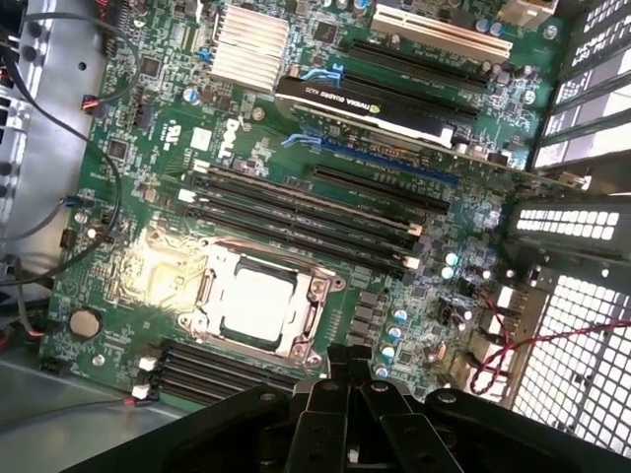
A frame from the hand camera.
Where along the depth axis is the motherboard near (243, 142), counting from the camera? Tell me briefly.
25.9 centimetres.
Give an estimate of the distance between the point at (370, 304) and the motherboard near (243, 142). Tell me briefly.
Best guess: 13.9 centimetres.
Give me the direct distance from the cpu near (259, 303) to the point at (134, 220). Tell me briefly.
Just about 10.4 centimetres.
Distance of the point at (527, 119) relative to the point at (549, 75)? Tell me briefly.
Estimated: 3.1 centimetres.
